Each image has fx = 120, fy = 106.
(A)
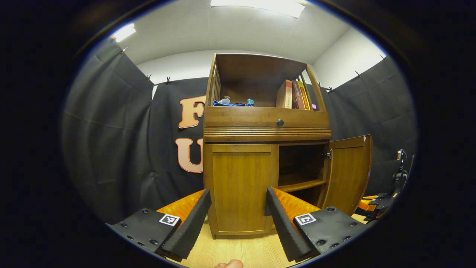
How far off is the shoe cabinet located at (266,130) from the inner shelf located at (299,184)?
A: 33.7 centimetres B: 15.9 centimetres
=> A
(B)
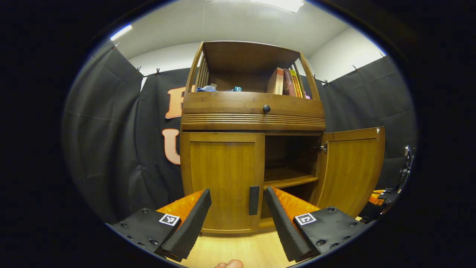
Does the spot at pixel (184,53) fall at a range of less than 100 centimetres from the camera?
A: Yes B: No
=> B
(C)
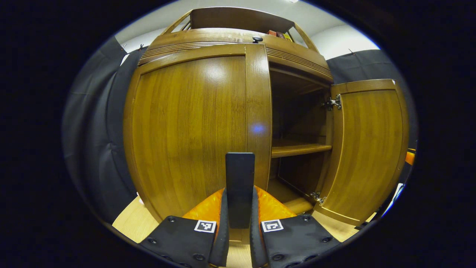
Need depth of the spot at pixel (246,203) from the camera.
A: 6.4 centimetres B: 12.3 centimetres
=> B
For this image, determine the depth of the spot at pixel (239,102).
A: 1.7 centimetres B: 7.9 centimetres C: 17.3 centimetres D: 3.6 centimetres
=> C
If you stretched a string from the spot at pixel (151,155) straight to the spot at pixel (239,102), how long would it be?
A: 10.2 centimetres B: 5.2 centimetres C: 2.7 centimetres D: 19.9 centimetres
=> D
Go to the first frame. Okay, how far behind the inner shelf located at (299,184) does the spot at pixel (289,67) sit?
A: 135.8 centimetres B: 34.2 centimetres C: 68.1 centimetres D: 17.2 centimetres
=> D
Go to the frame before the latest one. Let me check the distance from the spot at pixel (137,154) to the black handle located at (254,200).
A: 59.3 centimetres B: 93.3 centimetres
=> B
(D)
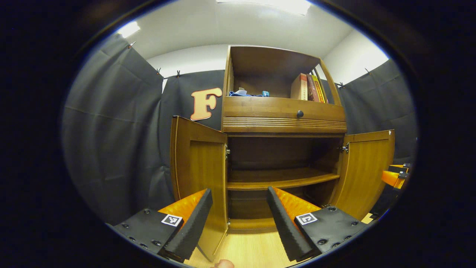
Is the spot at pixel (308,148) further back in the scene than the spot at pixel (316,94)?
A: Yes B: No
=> A
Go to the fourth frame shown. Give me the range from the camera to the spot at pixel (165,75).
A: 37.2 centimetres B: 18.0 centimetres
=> A
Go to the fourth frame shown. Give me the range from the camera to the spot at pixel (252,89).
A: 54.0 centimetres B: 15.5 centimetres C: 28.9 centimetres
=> C
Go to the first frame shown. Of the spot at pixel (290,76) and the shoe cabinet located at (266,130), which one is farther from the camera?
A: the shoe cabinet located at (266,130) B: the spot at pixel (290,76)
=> B
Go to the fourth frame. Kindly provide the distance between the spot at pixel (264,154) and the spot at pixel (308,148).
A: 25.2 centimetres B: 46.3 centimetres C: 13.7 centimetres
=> C
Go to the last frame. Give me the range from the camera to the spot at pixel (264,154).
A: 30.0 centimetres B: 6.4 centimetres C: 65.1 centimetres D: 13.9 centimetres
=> A
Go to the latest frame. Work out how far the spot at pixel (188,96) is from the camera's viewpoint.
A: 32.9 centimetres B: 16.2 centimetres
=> A
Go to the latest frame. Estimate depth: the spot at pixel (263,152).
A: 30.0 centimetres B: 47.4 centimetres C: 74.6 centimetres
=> A
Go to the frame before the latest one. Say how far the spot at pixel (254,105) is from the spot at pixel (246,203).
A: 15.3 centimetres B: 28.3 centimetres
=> A
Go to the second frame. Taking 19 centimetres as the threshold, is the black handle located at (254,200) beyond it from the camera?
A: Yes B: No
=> A
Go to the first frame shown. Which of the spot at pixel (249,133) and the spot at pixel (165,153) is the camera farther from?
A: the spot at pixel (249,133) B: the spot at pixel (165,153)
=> B
